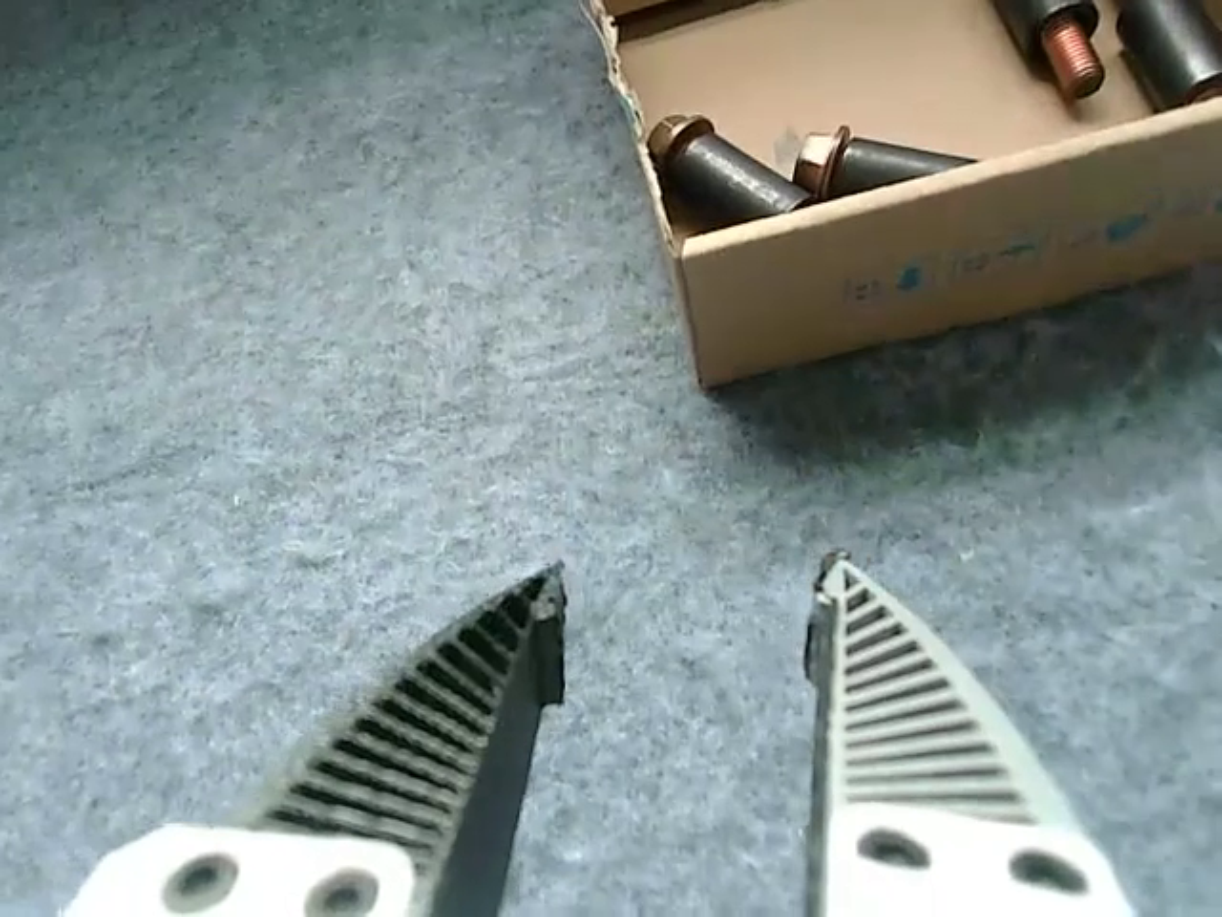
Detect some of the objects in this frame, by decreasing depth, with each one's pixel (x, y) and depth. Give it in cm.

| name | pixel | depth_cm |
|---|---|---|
| black metal bolt | [718, 180] | 21.0 |
| black metal bolt | [837, 165] | 20.4 |
| black metal bolt | [1173, 48] | 20.2 |
| cardboard box | [1064, 203] | 16.5 |

